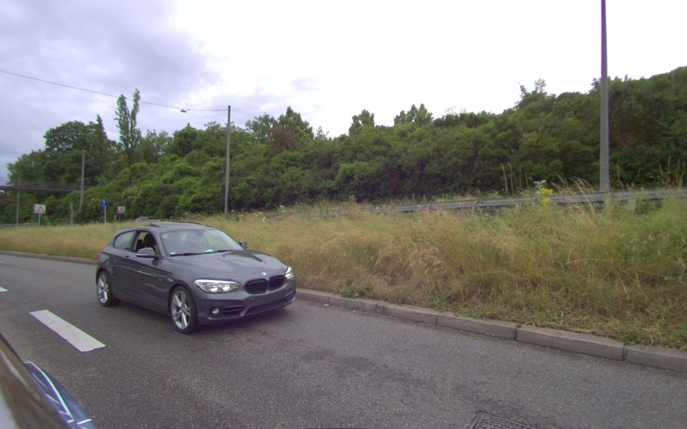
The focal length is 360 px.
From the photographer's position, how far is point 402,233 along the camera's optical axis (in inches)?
317

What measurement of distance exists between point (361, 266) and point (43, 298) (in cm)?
636

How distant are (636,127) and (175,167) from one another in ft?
181

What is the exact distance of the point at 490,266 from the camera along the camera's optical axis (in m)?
5.53

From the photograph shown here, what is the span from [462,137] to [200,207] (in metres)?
28.1

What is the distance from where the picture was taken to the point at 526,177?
21.0 m

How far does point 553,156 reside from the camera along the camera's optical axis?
2144 cm

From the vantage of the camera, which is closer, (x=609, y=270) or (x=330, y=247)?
(x=609, y=270)

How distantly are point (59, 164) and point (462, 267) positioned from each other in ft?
301

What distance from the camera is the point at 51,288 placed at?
332 inches

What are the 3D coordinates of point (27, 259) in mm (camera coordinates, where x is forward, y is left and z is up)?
(15942, 13887, -1999)

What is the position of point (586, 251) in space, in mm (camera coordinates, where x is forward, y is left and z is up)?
(5149, -3588, -530)

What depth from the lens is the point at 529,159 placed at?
21.2 m

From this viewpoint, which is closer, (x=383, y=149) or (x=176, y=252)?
(x=176, y=252)

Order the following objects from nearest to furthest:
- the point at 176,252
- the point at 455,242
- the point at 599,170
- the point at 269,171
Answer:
the point at 176,252 < the point at 455,242 < the point at 599,170 < the point at 269,171

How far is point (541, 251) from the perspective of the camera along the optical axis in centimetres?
559

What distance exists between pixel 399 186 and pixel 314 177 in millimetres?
8831

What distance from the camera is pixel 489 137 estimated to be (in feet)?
76.8

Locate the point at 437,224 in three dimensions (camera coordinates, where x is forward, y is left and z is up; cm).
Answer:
(695, -193, -21)

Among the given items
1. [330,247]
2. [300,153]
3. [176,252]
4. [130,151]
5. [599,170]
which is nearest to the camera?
[176,252]

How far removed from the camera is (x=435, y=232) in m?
7.01

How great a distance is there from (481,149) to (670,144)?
8.83 metres
